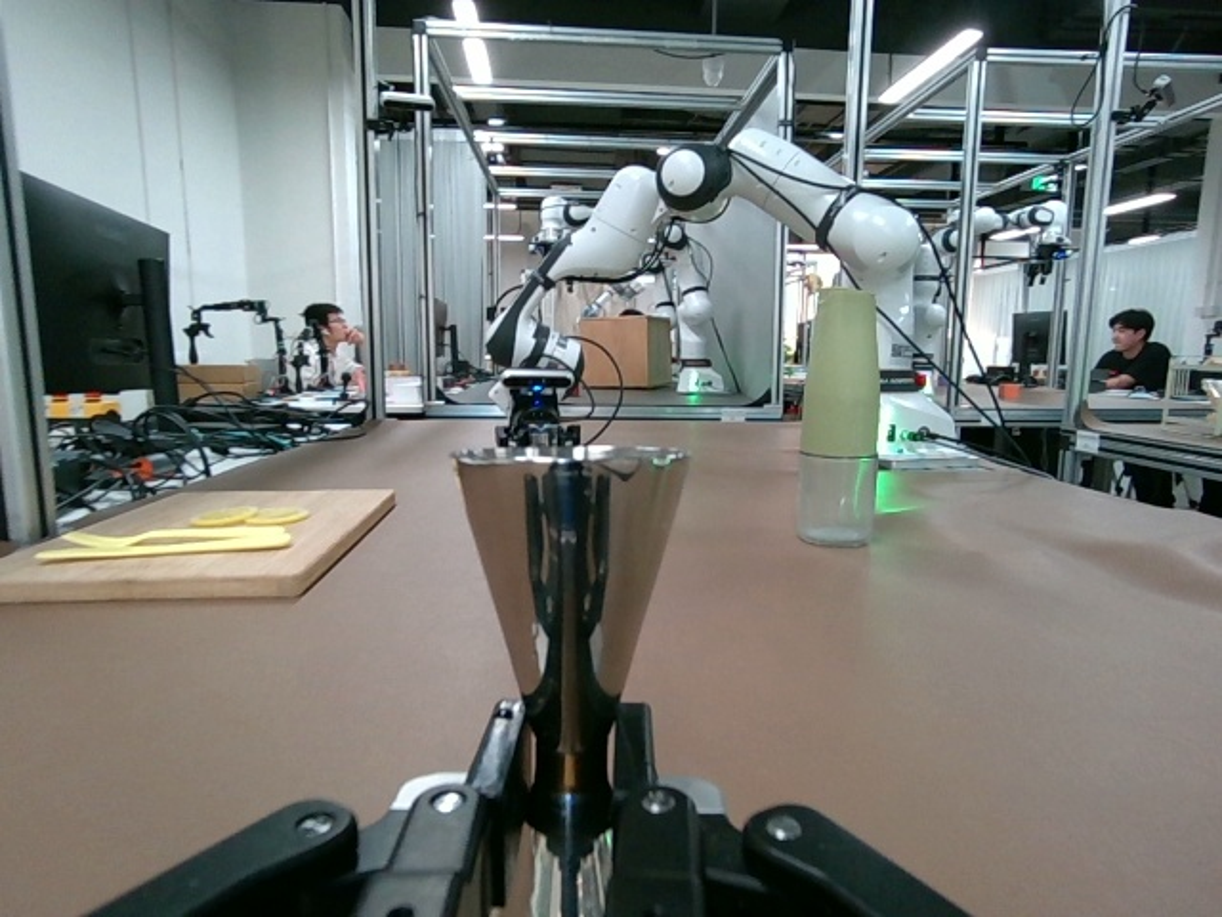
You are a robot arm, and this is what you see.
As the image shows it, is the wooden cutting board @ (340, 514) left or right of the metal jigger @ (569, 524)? Left
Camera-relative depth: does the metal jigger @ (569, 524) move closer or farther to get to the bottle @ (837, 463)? Farther
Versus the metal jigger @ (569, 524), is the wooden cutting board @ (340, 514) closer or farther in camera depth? Farther
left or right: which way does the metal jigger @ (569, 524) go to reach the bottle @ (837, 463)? Right
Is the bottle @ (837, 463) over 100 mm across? No
